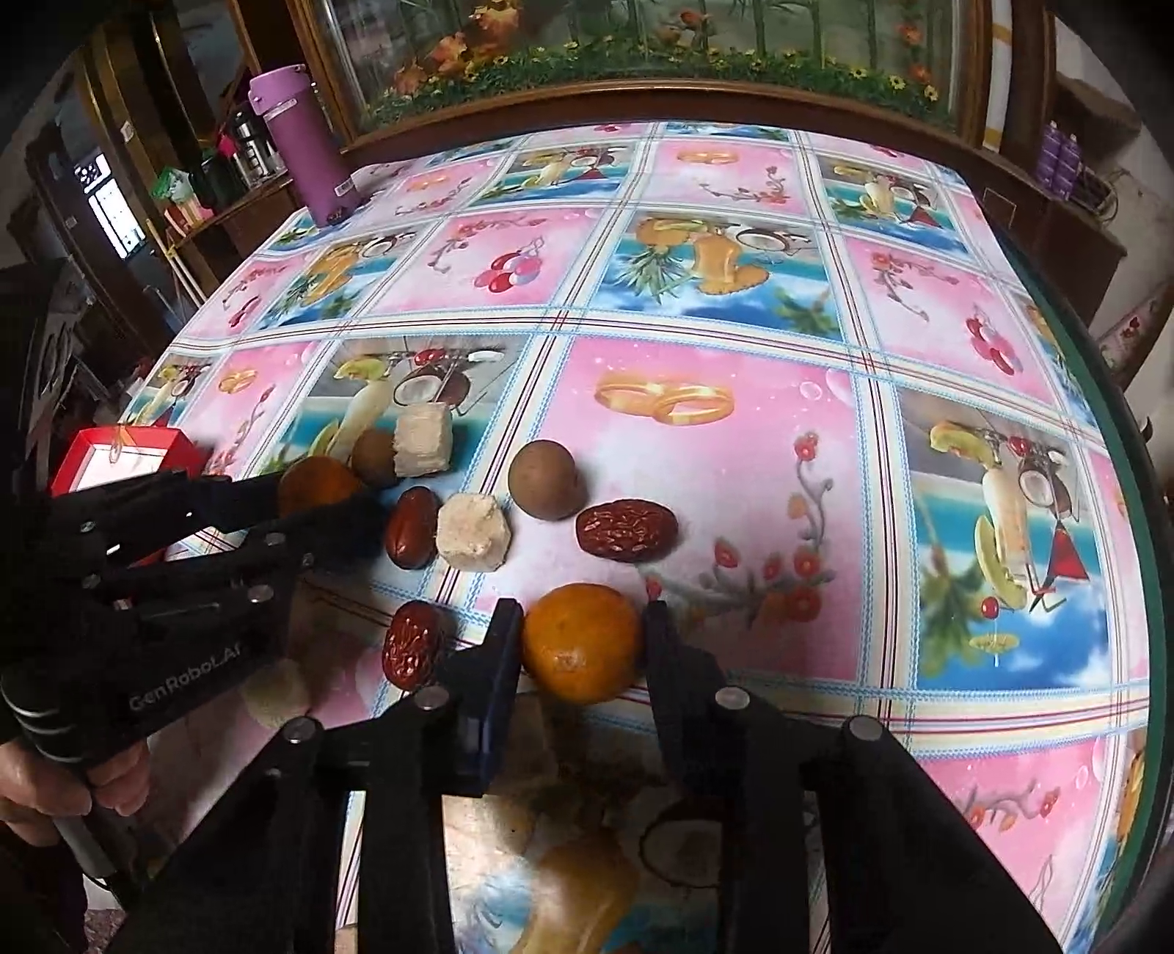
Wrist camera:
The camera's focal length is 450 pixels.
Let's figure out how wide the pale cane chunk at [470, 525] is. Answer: The real width of the pale cane chunk at [470, 525] is roughly 2.4 centimeters.
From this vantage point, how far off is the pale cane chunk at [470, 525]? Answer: From where the picture was taken, the pale cane chunk at [470, 525] is about 13.9 centimeters away.
